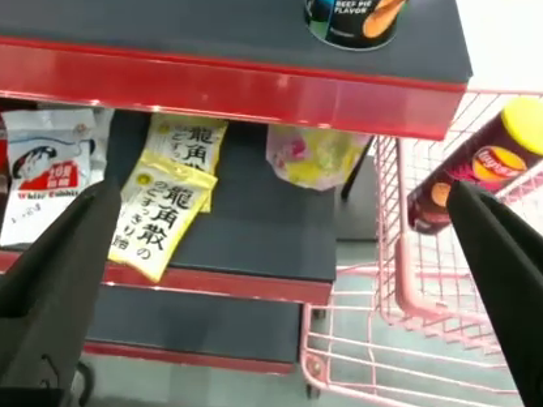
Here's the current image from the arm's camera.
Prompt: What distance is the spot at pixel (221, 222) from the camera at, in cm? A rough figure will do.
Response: 67 cm.

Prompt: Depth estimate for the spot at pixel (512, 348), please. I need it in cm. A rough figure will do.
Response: Roughly 9 cm.

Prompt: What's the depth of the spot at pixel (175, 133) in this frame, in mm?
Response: About 727 mm.

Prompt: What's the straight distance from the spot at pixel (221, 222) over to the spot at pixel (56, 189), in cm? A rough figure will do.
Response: Estimated: 25 cm.

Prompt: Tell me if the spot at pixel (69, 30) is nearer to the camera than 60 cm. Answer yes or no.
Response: yes

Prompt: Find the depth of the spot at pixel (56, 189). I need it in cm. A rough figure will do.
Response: I'd say 63 cm.

